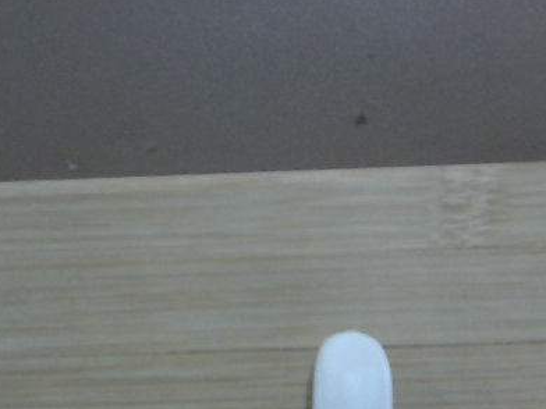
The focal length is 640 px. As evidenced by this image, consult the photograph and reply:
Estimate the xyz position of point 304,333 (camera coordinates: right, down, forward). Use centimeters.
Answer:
(0.7, 3.0, 15.1)

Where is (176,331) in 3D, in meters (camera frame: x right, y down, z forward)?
(-0.023, 0.030, 0.152)

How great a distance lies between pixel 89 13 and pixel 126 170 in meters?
0.042

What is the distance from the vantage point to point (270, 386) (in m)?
0.151

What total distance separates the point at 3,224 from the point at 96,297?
2.8 centimetres

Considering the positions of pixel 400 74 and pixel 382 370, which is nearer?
pixel 382 370

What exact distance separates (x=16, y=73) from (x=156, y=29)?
0.126 feet

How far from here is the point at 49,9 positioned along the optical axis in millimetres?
170

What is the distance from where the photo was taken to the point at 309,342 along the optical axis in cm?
15.1

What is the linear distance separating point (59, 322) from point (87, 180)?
0.113 ft

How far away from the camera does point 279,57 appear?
6.66 inches

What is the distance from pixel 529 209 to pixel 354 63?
58 millimetres

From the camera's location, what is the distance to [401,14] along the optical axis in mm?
169

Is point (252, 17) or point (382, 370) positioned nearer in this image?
point (382, 370)

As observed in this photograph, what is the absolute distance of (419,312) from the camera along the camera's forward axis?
5.94 inches

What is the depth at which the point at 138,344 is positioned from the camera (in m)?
0.152

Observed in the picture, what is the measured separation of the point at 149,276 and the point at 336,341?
0.046 metres

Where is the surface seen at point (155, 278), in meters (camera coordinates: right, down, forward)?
(-0.028, 0.018, 0.152)

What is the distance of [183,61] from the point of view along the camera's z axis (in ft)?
0.556

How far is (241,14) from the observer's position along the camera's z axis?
0.556 feet
